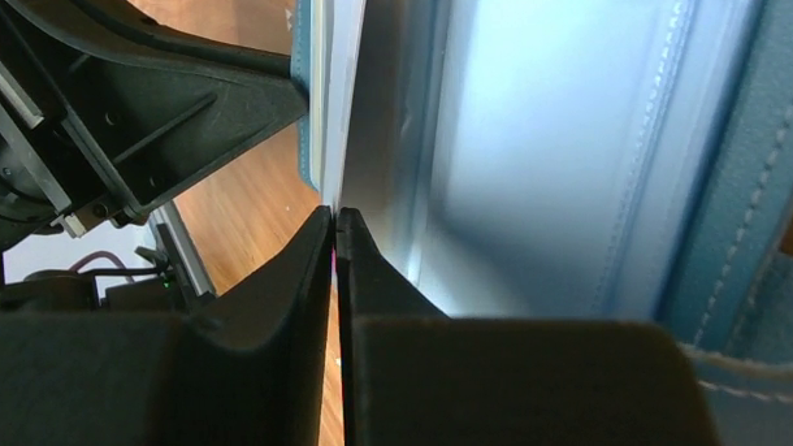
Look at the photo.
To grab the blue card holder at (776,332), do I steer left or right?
right

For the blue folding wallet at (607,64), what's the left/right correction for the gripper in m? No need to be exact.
right: 0.05 metres

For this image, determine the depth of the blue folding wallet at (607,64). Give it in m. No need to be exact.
0.10 metres

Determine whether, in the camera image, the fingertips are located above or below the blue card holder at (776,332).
above

